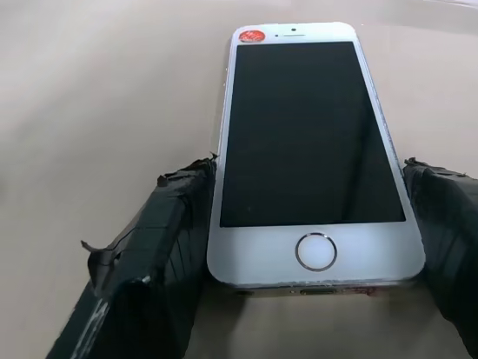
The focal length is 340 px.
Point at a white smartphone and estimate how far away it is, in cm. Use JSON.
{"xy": [311, 207], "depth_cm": 8.9}
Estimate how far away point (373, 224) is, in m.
0.086
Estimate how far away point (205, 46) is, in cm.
15.4
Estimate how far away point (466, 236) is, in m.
0.065
